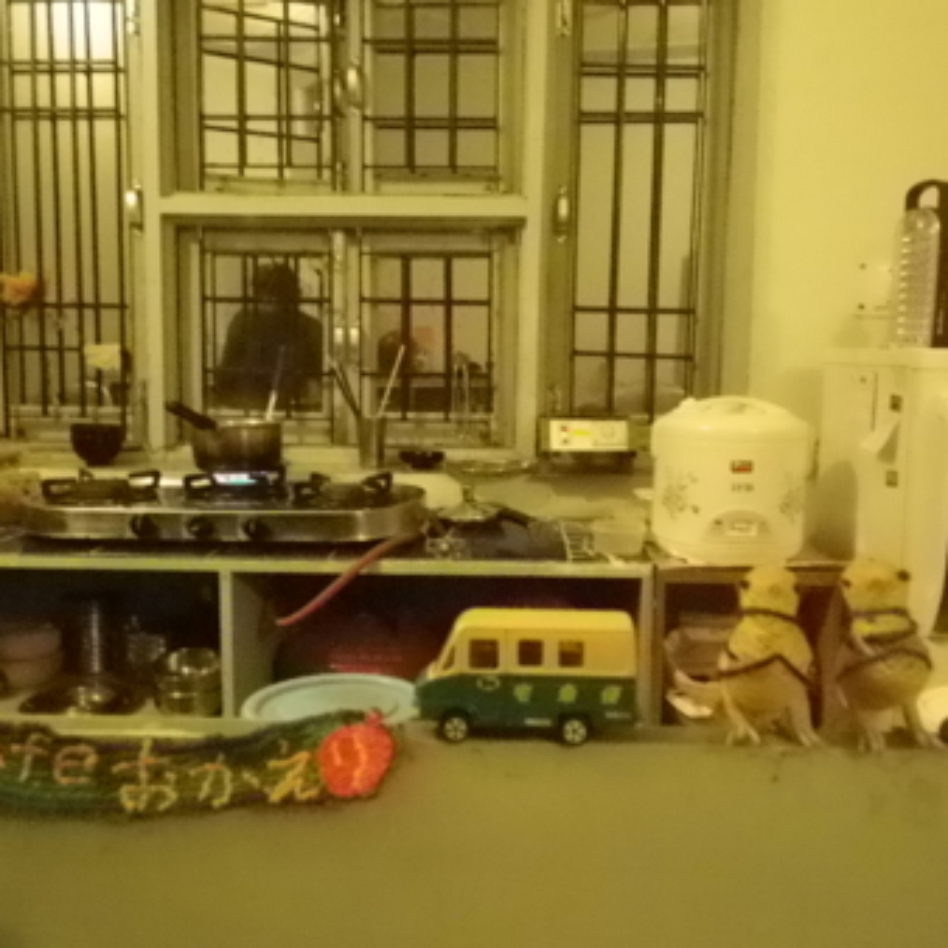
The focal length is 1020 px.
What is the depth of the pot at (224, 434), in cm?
174.0
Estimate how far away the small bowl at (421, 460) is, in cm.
197.0
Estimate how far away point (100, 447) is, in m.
1.976
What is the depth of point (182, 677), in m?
1.671
